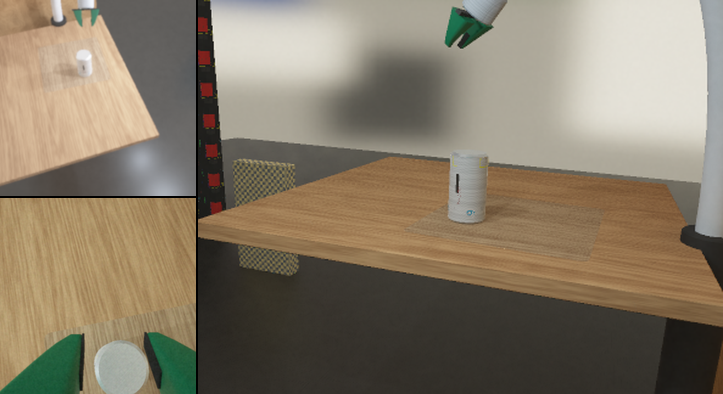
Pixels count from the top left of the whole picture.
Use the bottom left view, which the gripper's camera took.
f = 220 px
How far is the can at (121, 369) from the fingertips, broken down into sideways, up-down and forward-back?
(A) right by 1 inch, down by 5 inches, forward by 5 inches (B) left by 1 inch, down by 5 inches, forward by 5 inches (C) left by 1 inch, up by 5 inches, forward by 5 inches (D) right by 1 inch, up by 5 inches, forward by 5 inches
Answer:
A
